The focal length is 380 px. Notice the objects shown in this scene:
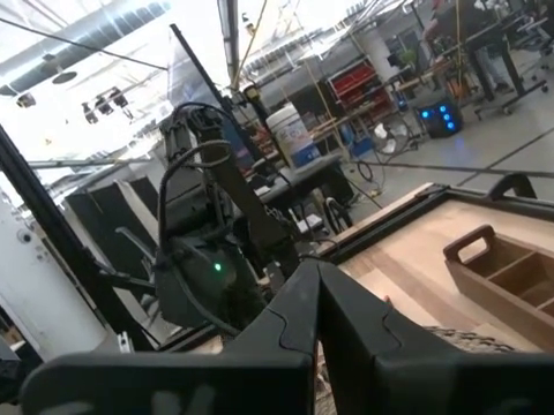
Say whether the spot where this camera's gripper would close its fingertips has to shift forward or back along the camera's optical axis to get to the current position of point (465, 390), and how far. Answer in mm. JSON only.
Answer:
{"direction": "back", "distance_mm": 73}

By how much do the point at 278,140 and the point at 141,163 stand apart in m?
3.263

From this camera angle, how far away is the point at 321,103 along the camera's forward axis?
443.1 centimetres

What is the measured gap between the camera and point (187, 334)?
32.53 inches

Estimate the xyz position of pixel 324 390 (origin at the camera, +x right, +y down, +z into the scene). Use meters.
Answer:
(0.058, 0.219, 0.447)

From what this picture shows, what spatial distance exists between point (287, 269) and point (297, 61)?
156.82 inches

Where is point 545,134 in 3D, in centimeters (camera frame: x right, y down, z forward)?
(232.0, -63.4, 319.8)

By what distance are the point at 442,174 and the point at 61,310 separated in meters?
3.837

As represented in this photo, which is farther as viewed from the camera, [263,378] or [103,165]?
[103,165]

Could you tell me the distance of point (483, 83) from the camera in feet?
13.639

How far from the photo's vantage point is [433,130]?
4.373 meters

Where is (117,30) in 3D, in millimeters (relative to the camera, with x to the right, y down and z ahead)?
(-1451, -1610, 3411)

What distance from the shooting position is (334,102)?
4.422 m

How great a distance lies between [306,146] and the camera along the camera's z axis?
4.001 ft

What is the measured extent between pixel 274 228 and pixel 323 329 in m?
0.654

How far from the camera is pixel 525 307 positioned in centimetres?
34.3

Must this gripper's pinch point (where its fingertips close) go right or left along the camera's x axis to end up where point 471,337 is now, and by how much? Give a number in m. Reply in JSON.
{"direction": "right", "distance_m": 0.203}

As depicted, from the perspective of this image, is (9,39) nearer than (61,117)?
Yes

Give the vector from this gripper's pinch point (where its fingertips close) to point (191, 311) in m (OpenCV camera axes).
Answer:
(-0.087, 0.073, 0.221)

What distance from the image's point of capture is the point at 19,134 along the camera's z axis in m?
3.568

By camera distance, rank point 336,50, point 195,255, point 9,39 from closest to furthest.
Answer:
point 195,255 → point 9,39 → point 336,50

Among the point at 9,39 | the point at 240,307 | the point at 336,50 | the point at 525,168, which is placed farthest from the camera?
the point at 336,50

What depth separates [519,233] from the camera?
0.541 meters

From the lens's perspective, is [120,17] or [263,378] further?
[120,17]

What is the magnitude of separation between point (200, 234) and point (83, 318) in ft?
12.716

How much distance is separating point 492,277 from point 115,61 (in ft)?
14.192

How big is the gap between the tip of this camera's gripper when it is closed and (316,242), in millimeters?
814
